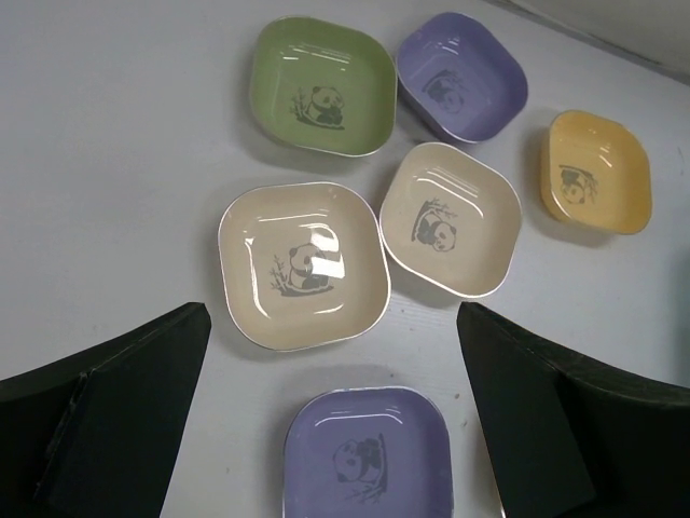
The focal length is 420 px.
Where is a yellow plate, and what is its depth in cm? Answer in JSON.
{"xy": [595, 164], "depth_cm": 52.1}
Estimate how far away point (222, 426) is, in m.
0.347
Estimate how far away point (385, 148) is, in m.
0.446
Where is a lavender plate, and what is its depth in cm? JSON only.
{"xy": [368, 450], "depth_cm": 37.2}
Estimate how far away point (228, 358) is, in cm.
36.0
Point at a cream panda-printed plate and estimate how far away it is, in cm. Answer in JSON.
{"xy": [451, 215], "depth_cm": 45.0}
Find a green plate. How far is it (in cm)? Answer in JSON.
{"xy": [325, 81], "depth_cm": 44.1}
